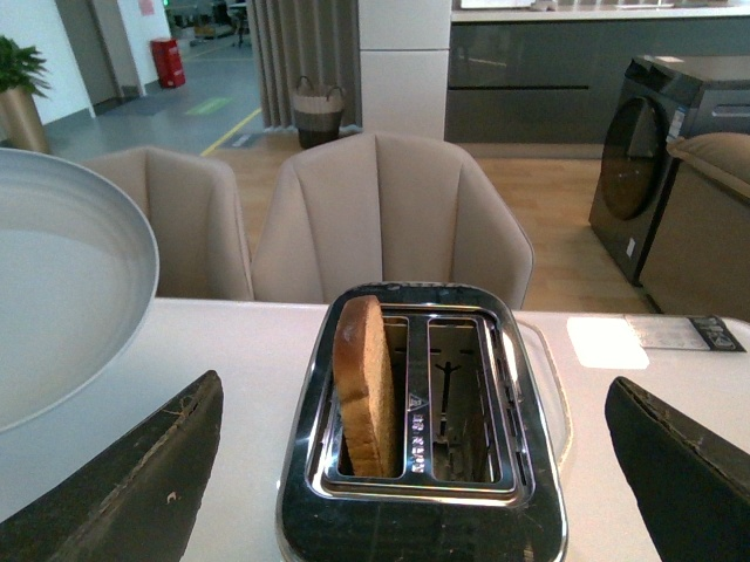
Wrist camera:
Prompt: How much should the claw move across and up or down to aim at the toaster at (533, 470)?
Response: 79 millimeters to the right, 145 millimeters down.

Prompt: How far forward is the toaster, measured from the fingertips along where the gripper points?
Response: 94 millimeters.

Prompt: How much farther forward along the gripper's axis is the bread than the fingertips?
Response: 127 millimeters.

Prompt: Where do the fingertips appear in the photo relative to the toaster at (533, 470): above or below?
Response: Above.

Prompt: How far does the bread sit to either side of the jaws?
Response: 14 millimeters to the left.

